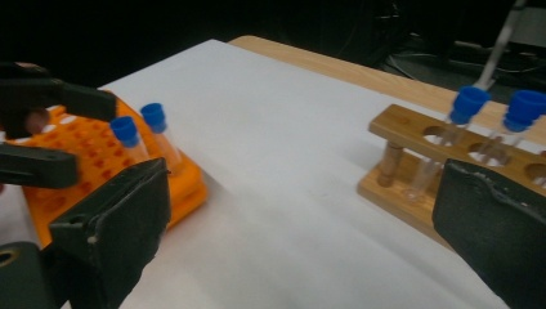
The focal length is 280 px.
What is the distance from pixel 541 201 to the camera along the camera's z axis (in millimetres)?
62

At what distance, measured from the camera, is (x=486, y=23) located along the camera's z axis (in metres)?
1.701

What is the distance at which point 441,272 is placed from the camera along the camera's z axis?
209 millimetres

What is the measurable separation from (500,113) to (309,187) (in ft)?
0.961

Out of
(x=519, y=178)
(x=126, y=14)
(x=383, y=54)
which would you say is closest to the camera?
(x=519, y=178)

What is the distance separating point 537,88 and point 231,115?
1.758 meters

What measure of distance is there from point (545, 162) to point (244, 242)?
21.6 cm

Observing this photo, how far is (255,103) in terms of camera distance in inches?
16.05

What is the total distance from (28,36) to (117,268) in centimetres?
101.0

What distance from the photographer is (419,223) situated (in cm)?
23.1

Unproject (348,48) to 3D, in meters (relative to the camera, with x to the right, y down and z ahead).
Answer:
(0.417, -0.582, 1.537)

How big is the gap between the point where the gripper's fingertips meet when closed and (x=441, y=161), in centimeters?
12.6

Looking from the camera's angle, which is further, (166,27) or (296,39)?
(296,39)

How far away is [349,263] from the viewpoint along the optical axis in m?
0.221

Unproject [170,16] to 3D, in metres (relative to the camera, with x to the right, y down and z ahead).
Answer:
(-0.405, -0.549, 1.106)

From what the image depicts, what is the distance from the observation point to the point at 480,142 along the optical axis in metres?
0.185

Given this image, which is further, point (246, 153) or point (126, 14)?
point (126, 14)

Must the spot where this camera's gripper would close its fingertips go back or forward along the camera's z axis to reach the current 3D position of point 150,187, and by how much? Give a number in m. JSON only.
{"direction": "back", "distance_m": 0.038}

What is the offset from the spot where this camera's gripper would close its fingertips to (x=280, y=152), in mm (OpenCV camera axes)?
(0, -8, 212)

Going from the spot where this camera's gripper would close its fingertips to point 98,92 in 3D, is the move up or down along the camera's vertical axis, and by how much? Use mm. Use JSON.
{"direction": "up", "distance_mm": 58}

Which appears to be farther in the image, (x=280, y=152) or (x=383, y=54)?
(x=383, y=54)

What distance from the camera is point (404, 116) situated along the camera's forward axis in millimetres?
214

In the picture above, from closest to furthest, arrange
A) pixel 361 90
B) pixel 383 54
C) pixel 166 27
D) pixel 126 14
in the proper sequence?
pixel 361 90, pixel 126 14, pixel 166 27, pixel 383 54

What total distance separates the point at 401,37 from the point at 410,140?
2019 millimetres

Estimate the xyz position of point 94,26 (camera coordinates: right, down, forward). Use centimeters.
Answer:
(-56.7, -40.8, 88.6)

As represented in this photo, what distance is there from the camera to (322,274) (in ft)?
0.711

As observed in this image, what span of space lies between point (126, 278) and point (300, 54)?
0.556 m
